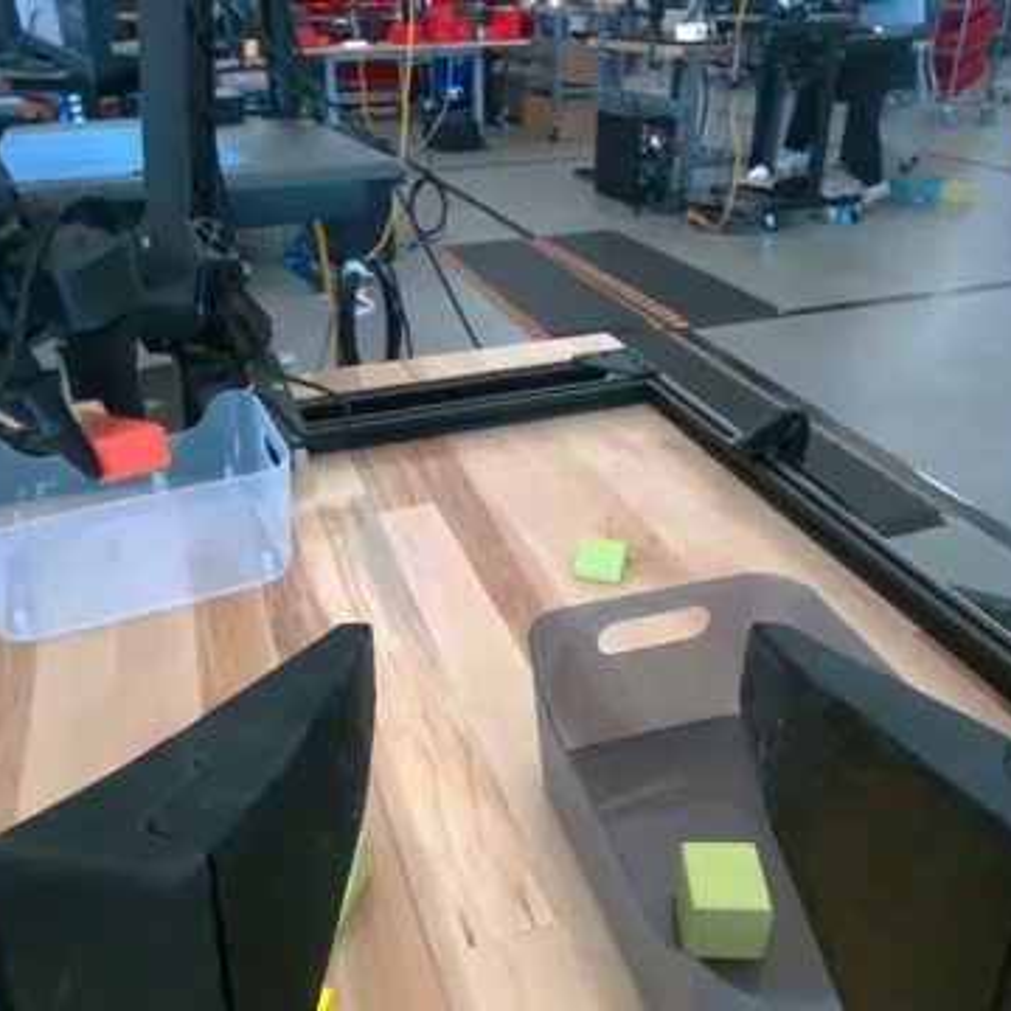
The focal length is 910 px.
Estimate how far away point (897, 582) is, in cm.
54.4
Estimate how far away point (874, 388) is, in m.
2.88
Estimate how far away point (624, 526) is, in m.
0.63
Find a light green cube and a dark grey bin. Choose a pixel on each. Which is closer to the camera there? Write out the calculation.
Light green cube: at (723, 897), depth ≈ 33.7 cm
Dark grey bin: at (633, 737), depth ≈ 45.2 cm
Compare the depths: 33.7 < 45.2
Closer to the camera: light green cube
